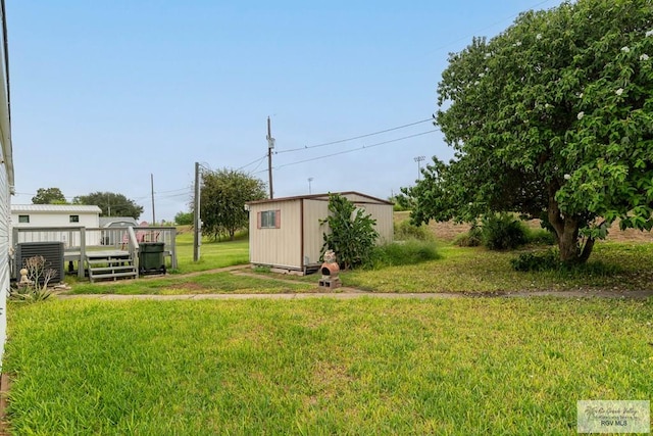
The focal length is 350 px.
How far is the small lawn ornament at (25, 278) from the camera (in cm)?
645.7
